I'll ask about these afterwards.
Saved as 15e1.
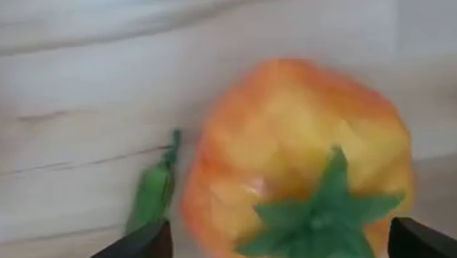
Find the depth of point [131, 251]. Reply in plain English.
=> Estimated at 83 mm.
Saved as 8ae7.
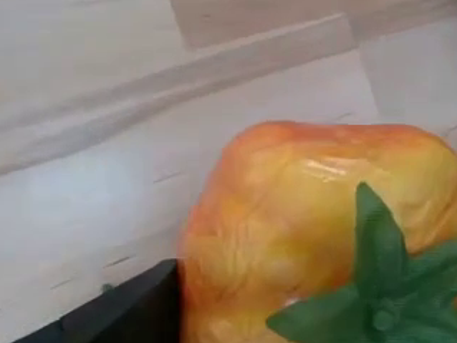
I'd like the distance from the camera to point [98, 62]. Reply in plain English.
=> Somewhere near 148 mm.
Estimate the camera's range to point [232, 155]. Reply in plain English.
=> Somewhere near 100 mm.
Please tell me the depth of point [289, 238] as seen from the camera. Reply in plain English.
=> It's roughly 87 mm from the lens.
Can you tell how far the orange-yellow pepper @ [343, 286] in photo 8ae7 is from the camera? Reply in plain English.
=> 85 mm or so.
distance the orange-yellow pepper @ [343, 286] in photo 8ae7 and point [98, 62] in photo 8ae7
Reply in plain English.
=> Approximately 102 mm.
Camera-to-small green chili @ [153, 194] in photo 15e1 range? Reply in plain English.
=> I'd say 174 mm.
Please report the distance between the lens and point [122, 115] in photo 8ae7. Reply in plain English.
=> 146 mm, roughly.
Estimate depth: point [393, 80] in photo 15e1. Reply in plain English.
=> About 171 mm.
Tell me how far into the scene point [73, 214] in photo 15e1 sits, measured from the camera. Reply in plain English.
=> Somewhere near 181 mm.
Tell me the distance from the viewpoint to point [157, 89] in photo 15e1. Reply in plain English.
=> 171 mm from the camera.
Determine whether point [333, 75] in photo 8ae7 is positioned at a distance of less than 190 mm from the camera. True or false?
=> True.
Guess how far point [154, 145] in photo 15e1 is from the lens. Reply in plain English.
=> It's 176 mm away.
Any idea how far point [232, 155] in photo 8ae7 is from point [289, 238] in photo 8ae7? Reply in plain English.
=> 23 mm
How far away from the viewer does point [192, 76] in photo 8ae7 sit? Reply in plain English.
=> It's 147 mm away.
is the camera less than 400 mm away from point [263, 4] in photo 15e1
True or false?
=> True.
